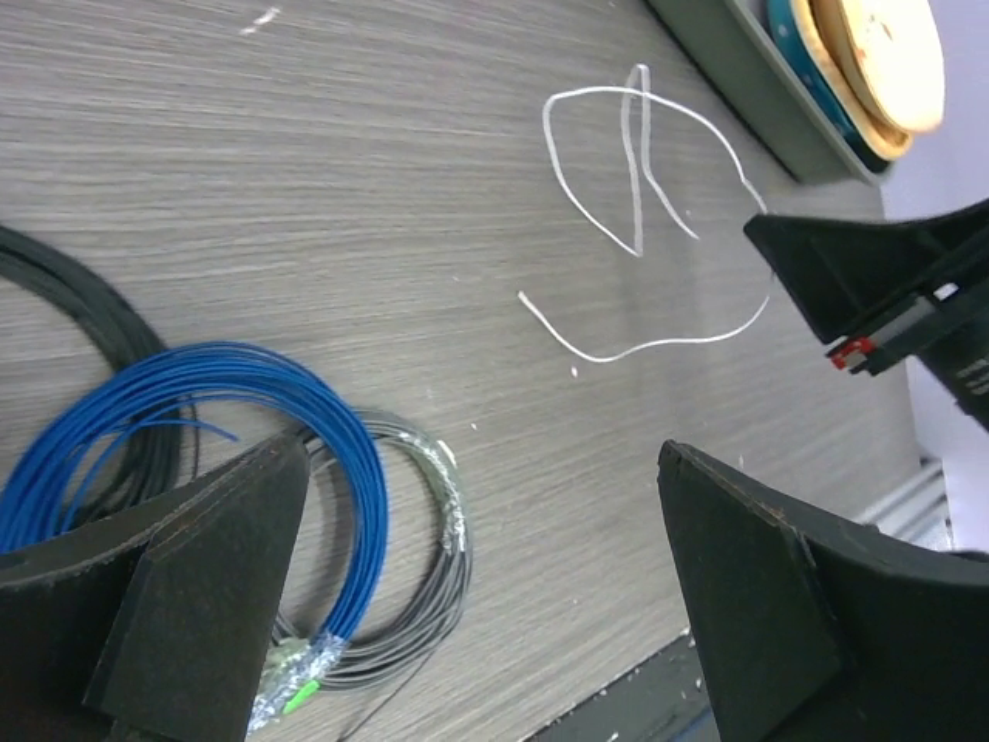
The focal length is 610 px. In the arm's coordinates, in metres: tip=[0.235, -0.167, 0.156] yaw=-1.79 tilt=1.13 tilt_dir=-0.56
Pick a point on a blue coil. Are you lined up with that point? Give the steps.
Blue coil: pixel (207, 371)
Where the gripper would land if lowered straight down: (292, 454)
Error right in the image ≈ -0.041 m
Error up in the image ≈ 0.029 m
Image right, in the arm's axes = (cos(yaw), sin(yaw)) = (cos(-1.79), sin(-1.79)) = (-0.217, -0.976)
Image up, in the arm's axes = (-sin(yaw), cos(yaw)) = (0.976, -0.217)
Move = error right · image right + error up · image up = -0.041 · (-0.217, -0.976) + 0.029 · (0.976, -0.217) = (0.037, 0.034) m
Goal = tip + move = (0.235, -0.167) + (0.037, 0.034) = (0.272, -0.133) m
Distance to move = √(0.037² + 0.034²) = 0.050 m
Lined up (within 0.02 m)? 0.050 ≥ 0.02, so no
